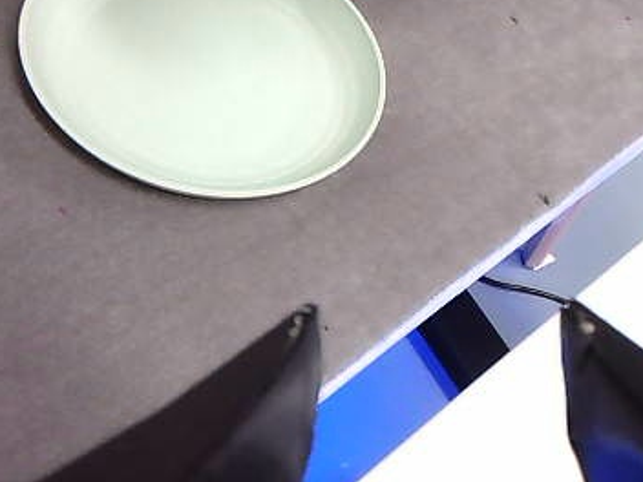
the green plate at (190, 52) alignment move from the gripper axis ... 14.7 centimetres left; 3.8 centimetres down
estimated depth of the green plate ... 48.8 centimetres
